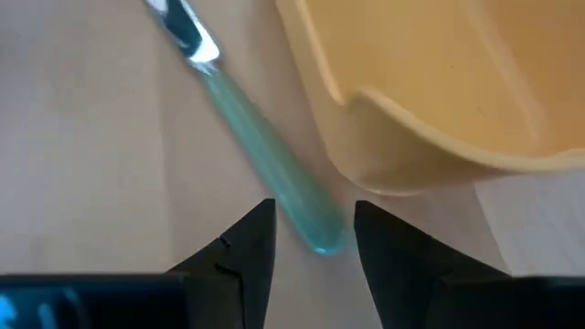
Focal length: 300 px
The orange tray located at <439, 82> is where the teal-handled utensil located at <265, 160> has to end up. Which way does it move, left or right? right
As seen in the frame, should the teal-handled utensil located at <265, 160> be carried up or down to reach the orange tray located at <439, 82>? up
